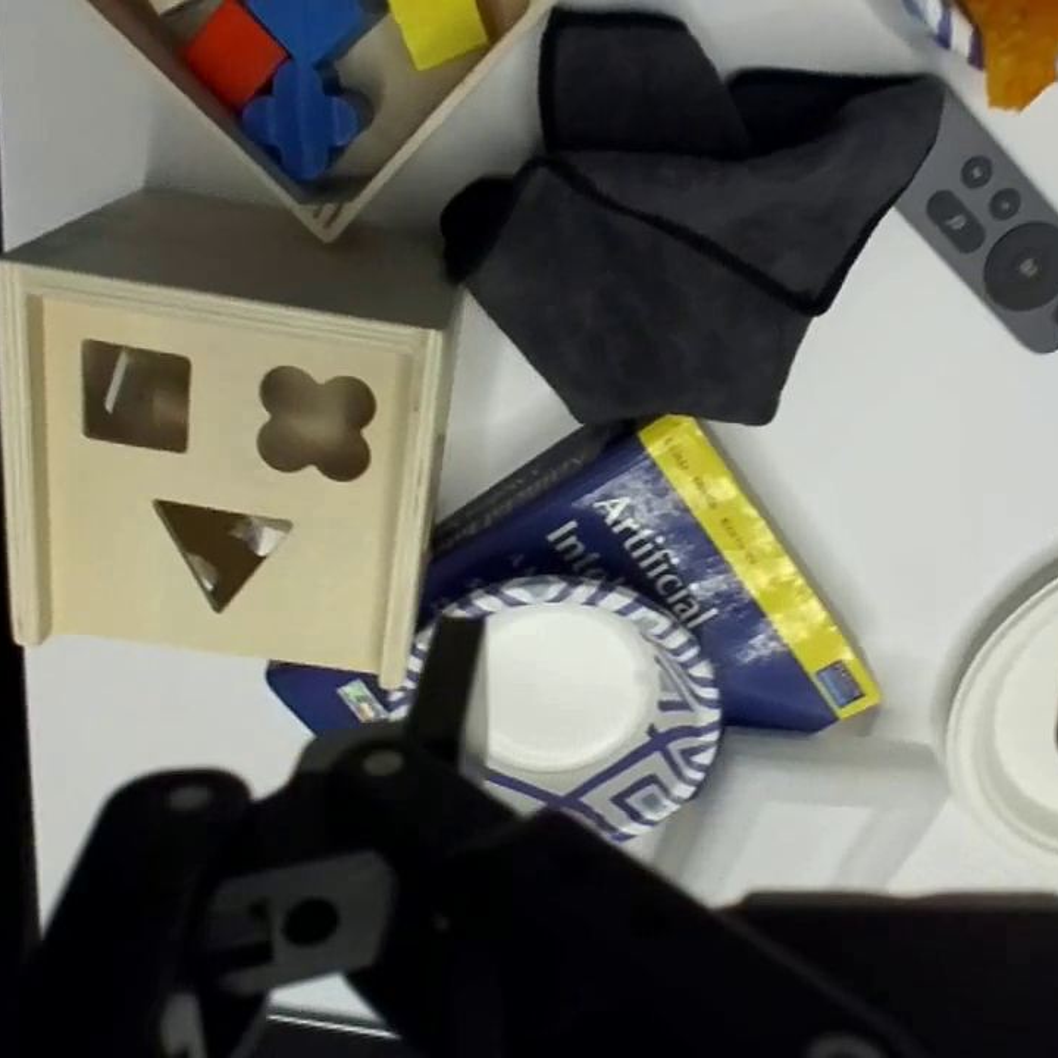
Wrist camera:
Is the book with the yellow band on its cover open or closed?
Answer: Closed
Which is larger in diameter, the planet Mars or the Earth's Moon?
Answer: Mars is larger in diameter than the Earth's Moon.
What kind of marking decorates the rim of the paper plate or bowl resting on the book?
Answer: A blue and white geometric pattern
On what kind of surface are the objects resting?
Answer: The objects are resting on a plain white surface.
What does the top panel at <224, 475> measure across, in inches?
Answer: About 5.1 inches across.
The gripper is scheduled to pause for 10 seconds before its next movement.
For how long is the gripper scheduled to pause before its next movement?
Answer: 10 seconds
